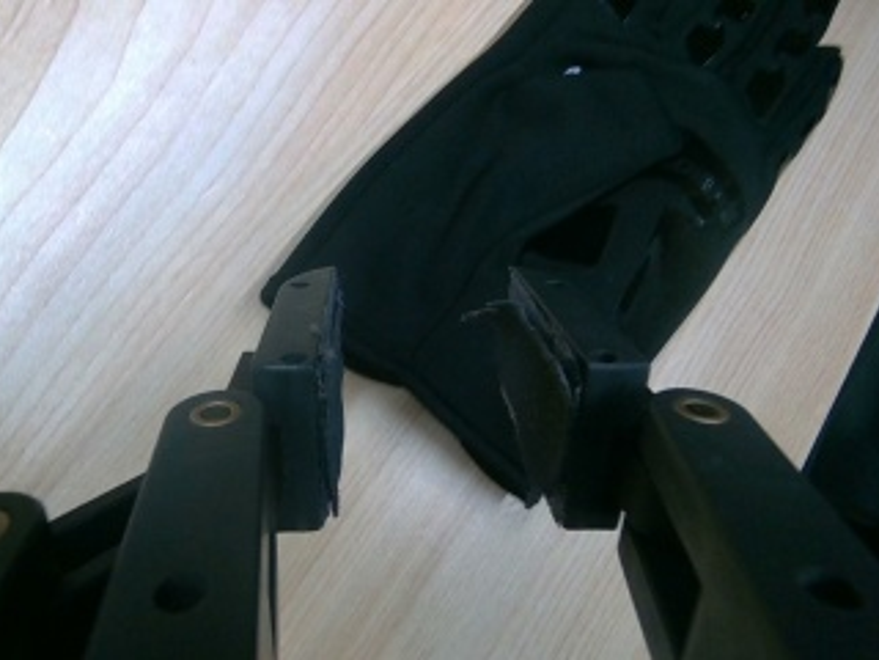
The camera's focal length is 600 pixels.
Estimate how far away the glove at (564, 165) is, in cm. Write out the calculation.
True span ≈ 9.5 cm
Opposite edges: (456, 79), (708, 278)
Apparent span = sqrt((708 - 456)^2 + (278 - 79)^2) = 321 px
Distance = focal length * true span / apparent span = 600 * 9.5 / 321 = 17.8 cm
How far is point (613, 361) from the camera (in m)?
0.079
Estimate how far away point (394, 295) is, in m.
0.153
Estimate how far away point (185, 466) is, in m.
0.066
